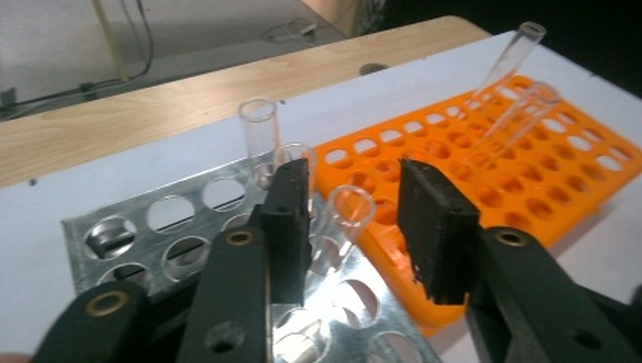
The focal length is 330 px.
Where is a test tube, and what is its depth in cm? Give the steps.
Location: (258, 109)
Edge pixels: (246, 144), (279, 140)
Apparent span = √((279 - 246)² + (144 - 140)²) = 33 px
Actual span ≈ 1.3 cm
Distance from the camera = focal length · actual span / apparent span = 330 · 1.3 / 33 = 13.0 cm
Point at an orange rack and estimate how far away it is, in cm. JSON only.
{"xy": [551, 179], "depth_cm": 21.8}
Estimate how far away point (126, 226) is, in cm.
13.2
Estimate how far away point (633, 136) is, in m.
0.350
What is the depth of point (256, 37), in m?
1.726
